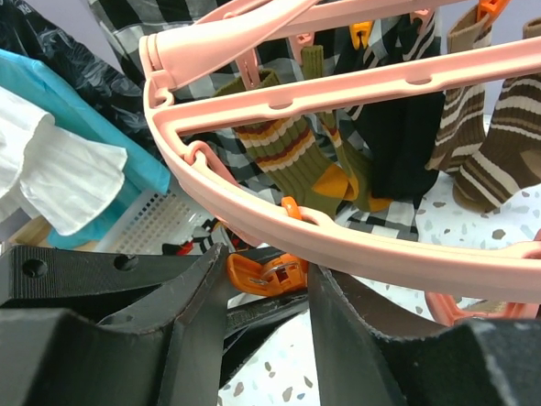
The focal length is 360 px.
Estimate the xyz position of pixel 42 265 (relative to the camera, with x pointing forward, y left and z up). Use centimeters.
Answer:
(13.0, 8.3, -2.3)

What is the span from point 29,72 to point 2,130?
7.1 cm

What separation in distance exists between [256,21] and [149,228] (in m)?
0.517

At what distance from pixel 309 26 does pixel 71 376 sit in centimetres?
23.9

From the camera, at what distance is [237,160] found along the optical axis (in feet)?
2.089

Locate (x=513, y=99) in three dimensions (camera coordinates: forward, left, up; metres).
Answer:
(0.382, -0.260, 0.111)

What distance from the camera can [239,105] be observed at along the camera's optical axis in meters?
0.162

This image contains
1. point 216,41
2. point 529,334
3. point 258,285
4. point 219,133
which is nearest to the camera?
point 529,334

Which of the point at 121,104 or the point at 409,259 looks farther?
the point at 121,104

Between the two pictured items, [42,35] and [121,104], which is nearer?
[42,35]

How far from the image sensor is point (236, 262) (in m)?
0.142

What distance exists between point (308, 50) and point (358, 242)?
0.912ft

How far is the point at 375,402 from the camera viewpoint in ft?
0.198

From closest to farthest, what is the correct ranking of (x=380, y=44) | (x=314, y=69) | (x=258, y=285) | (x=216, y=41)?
1. (x=258, y=285)
2. (x=216, y=41)
3. (x=314, y=69)
4. (x=380, y=44)

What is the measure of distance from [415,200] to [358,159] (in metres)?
0.157

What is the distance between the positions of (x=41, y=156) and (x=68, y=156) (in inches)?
1.08

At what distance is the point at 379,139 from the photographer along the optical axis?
18.22 inches

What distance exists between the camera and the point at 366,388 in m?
0.059

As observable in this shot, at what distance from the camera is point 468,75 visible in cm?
15.0

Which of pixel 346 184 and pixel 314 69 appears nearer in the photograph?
pixel 314 69

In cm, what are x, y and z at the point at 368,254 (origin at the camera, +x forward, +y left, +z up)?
(10.7, -2.9, -1.5)

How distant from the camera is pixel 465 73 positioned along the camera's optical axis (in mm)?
150

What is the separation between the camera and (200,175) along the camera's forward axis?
0.451 ft
